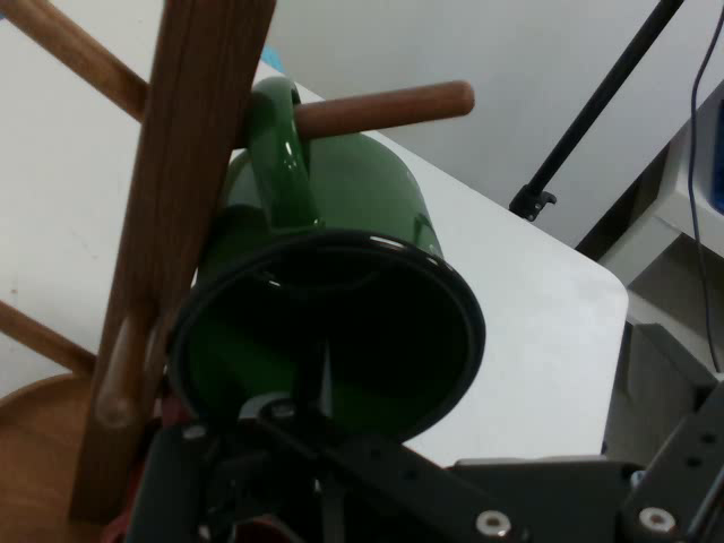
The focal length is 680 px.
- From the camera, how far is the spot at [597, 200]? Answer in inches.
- 43 in.
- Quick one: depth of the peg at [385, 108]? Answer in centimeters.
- 17 cm.
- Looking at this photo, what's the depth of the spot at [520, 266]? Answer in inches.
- 22 in.
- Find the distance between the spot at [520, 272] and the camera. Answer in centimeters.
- 56 cm.
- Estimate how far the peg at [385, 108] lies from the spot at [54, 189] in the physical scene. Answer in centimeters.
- 33 cm.
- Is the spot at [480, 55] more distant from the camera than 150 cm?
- No.
